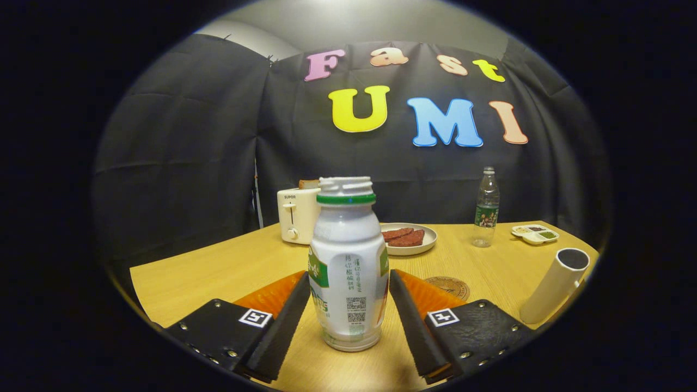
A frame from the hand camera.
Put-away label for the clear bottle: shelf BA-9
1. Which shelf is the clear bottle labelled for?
The clear bottle is labelled for shelf BA-9.
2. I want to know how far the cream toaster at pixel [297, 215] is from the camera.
42.2cm.
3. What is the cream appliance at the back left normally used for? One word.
Toasting
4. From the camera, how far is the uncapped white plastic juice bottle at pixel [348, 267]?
10.1cm.
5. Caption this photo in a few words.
Gripper at a white bottle on a table
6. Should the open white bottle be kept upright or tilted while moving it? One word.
Upright
